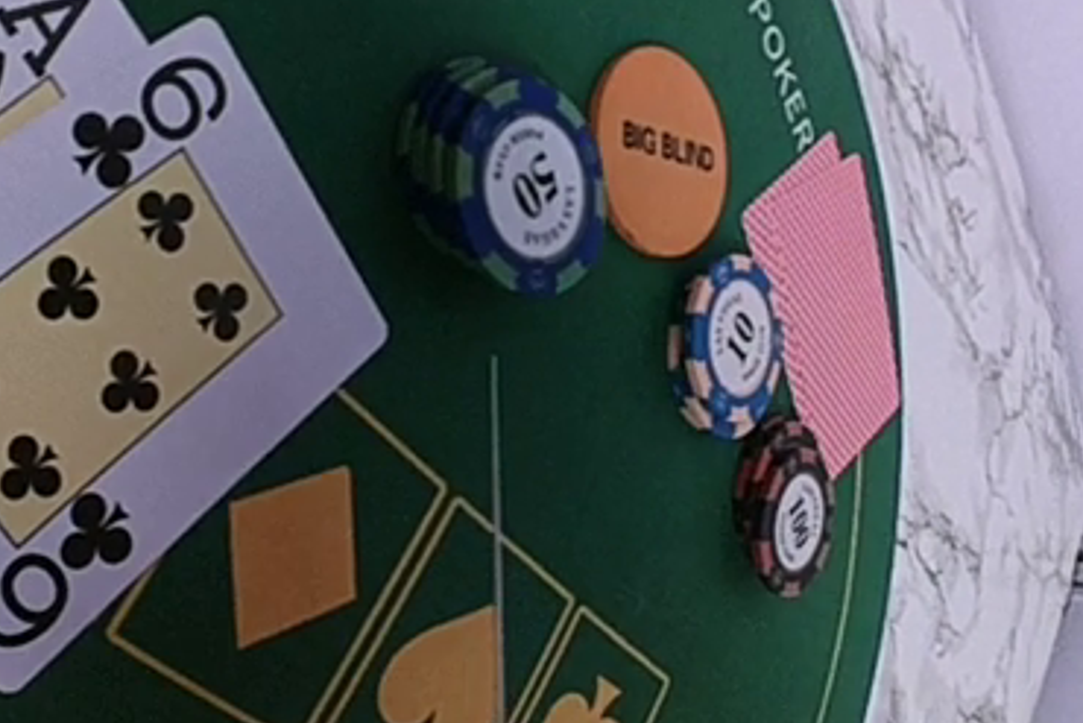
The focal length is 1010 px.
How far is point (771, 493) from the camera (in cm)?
24.4
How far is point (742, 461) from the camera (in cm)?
25.1
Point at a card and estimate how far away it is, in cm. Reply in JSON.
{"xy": [57, 358], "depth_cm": 13.3}
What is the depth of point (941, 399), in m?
0.361
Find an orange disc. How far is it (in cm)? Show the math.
Location: (657, 118)
Endpoints: (642, 48), (683, 255)
Size in the image = sqrt((683 - 642)^2 + (255 - 48)^2) = 211 px
Real size: about 4.8 cm
Distance from the camera = focal length * real size / size in the image = 1010 * 4.8 / 211 = 23.0 cm
